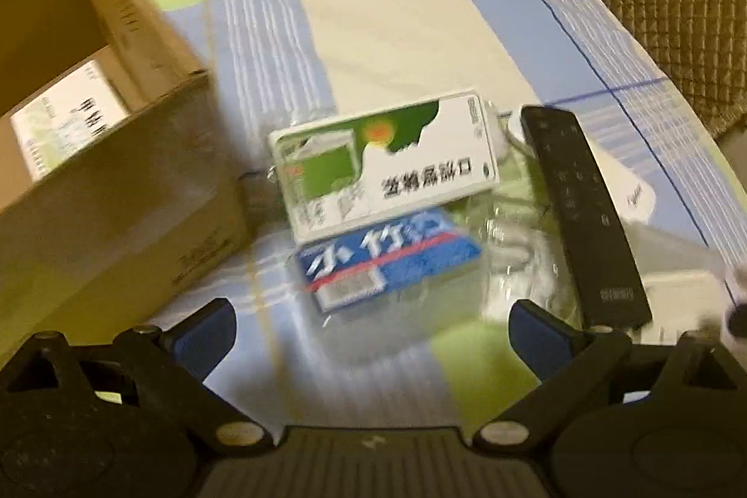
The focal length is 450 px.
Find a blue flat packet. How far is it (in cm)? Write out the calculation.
Pixel: (388, 264)
Endpoints: (304, 283), (461, 232)
Size in the image = √((461 − 304)² + (283 − 232)²) = 165 px
Physical size ≈ 7.5 cm
Distance from the camera = focal length × physical size ÷ size in the image = 450 × 7.5 ÷ 165 = 20.5 cm
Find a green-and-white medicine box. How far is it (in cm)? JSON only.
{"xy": [383, 169], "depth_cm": 22.2}
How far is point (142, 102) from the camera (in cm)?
26.6
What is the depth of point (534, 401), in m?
0.07
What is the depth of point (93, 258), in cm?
14.2
